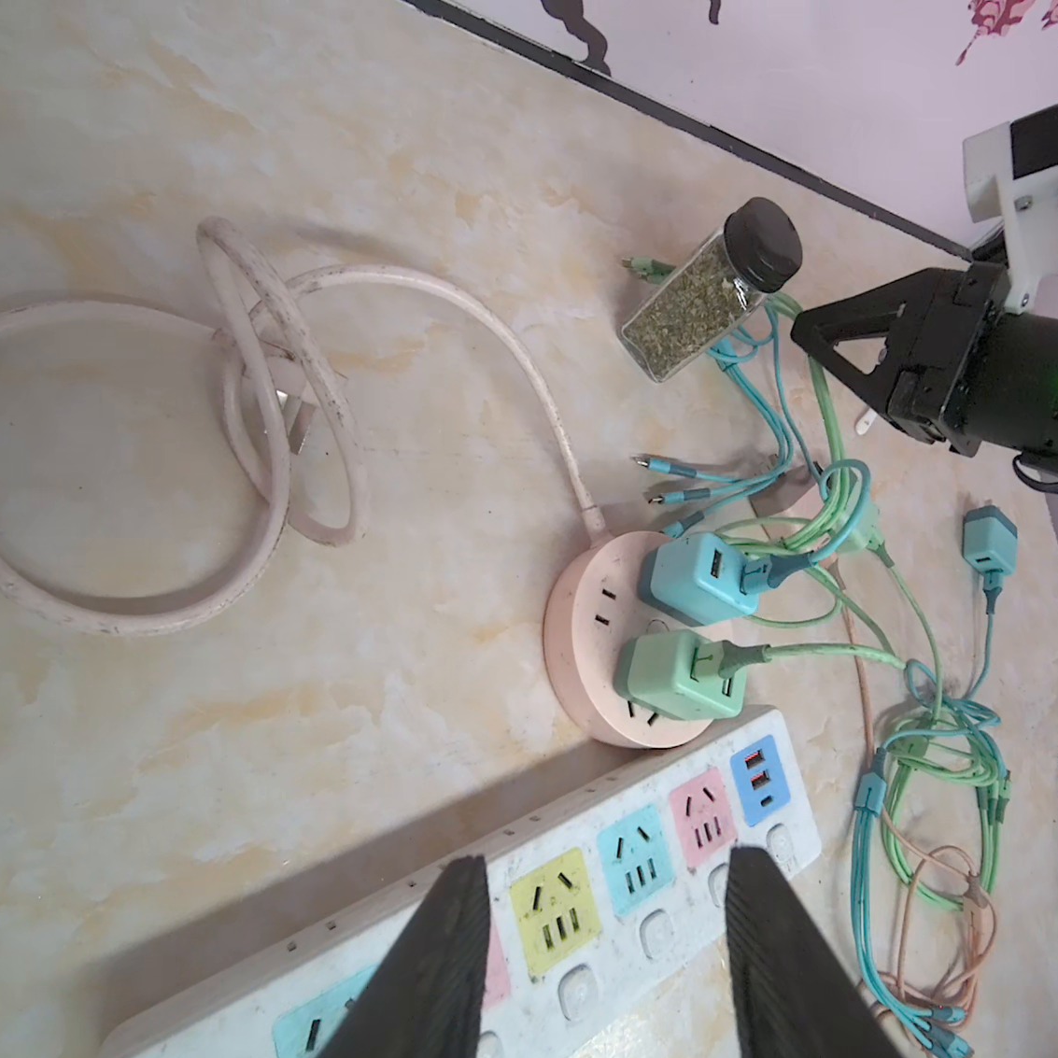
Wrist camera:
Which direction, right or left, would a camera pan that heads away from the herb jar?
Left.
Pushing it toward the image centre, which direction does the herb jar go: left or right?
Left.
